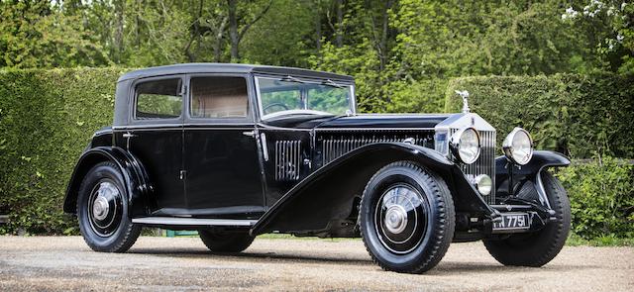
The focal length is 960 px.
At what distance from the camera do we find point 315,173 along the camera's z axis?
762cm

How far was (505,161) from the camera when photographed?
8.42 m

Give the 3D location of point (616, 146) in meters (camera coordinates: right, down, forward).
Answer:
(3.76, 0.01, 12.02)

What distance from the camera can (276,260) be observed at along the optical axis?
8.55 metres

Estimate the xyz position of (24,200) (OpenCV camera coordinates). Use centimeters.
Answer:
(-395, 74, 1294)

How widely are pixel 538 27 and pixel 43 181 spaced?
12593 millimetres

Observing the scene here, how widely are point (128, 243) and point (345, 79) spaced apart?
2633 millimetres

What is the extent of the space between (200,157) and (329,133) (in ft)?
4.43

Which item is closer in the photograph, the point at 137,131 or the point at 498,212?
the point at 498,212

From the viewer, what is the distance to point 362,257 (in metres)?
9.30

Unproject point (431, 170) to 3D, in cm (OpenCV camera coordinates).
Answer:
(85, 18, 712)

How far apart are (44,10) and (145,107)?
1138cm

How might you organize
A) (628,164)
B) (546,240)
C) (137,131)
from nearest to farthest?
(546,240) → (137,131) → (628,164)

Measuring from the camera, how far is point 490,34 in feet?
69.6

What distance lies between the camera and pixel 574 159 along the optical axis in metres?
12.0

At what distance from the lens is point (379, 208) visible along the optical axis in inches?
288

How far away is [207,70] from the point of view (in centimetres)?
888

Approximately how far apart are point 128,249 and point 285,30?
18984mm

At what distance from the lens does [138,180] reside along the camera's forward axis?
29.8 ft

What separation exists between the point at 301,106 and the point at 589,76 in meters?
5.07

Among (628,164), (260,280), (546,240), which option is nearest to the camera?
(260,280)

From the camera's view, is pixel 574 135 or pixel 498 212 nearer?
pixel 498 212

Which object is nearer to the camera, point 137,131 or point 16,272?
point 16,272
